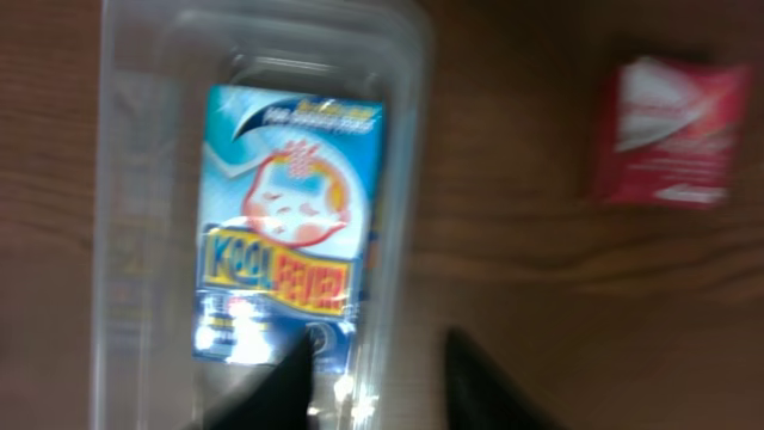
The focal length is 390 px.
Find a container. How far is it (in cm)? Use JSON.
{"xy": [343, 49], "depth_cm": 25.1}
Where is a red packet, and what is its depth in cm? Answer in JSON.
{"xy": [675, 100], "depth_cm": 23.0}
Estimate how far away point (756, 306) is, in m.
0.291
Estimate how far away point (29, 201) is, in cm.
25.8
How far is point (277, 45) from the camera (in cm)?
24.8
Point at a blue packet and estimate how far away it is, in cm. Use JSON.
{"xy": [293, 143], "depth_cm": 22.5}
